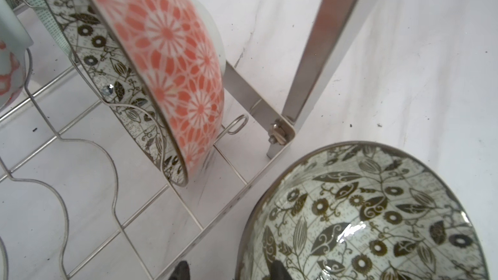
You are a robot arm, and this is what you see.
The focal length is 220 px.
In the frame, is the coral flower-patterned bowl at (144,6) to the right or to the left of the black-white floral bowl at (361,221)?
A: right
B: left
B: left
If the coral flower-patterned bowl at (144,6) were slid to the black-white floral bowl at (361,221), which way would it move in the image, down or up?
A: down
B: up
A: down
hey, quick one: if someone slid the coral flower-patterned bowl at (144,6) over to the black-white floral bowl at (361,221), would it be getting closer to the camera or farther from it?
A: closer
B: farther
B: farther
